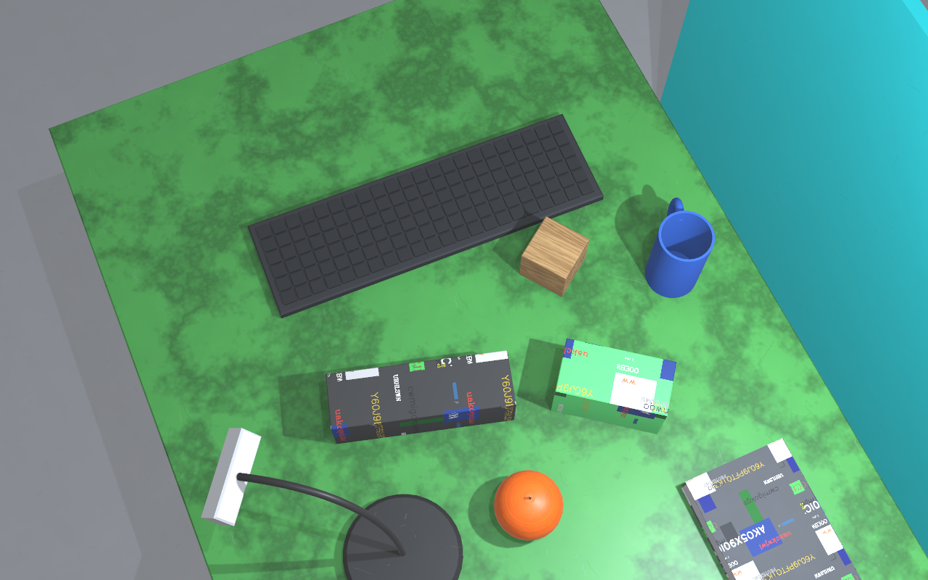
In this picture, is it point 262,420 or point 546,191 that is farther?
point 546,191

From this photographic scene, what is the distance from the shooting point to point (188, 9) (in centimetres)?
249.6

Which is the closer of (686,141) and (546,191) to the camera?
(546,191)

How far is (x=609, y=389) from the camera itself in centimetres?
134.6

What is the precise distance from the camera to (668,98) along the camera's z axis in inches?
89.62

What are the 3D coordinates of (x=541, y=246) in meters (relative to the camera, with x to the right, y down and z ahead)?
(0.094, -0.052, 1.433)

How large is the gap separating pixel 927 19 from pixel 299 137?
798 millimetres

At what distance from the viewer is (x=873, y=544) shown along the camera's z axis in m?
1.36

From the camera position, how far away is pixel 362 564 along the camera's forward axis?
1332 millimetres

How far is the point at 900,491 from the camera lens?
6.535 ft

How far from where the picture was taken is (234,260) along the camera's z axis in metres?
1.49

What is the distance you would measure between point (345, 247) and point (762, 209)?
896 mm

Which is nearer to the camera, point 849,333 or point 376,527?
point 376,527

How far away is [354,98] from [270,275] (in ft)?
0.92

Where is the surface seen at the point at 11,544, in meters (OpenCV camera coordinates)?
(-0.790, 0.445, 2.076)

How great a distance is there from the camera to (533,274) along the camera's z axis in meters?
1.46

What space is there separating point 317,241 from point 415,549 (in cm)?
40.2

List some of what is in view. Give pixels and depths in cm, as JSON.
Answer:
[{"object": "mug", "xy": [683, 243], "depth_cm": 146.7}, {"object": "keyboard", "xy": [423, 214], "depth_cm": 149.7}]
